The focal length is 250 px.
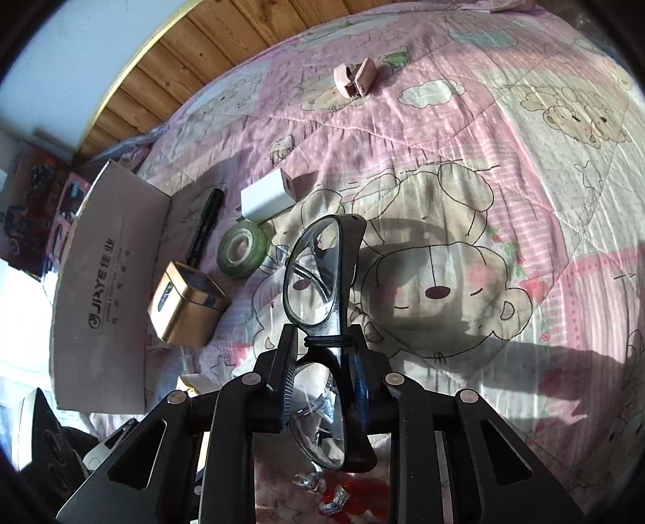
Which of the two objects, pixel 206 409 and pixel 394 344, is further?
pixel 394 344

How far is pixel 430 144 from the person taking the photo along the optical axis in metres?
0.16

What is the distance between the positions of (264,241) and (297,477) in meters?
0.18

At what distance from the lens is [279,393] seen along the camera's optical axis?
7.7 centimetres

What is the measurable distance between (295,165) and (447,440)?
0.22 m

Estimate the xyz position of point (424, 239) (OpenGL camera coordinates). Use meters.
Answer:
(0.063, 0.017, -0.140)

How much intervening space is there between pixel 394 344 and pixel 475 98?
0.714ft

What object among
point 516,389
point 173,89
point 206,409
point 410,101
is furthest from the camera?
point 173,89

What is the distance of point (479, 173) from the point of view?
135mm

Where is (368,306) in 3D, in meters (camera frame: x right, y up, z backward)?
(0.029, -0.023, -0.143)

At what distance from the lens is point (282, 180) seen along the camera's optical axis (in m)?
0.19

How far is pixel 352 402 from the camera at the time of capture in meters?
0.10

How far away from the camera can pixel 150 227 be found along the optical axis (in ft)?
0.92

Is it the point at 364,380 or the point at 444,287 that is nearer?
the point at 364,380

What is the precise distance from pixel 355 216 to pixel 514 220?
4.01 inches

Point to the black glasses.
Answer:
(319, 274)

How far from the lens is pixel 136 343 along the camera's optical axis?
23.1 cm

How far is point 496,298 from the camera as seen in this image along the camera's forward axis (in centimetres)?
11.1
